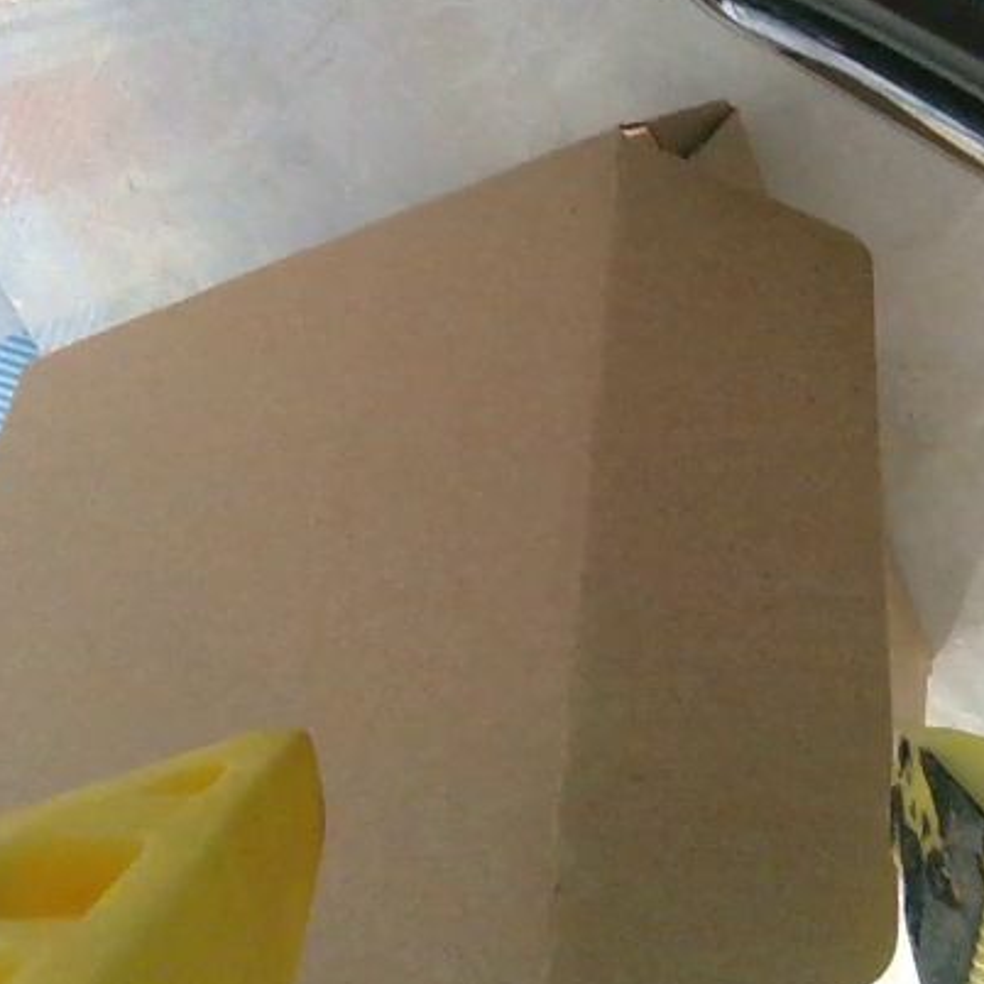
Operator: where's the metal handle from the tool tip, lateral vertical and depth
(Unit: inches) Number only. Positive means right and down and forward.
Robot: 1.9, -2.1, 3.9
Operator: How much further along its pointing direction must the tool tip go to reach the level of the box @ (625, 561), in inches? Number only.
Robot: 1.6
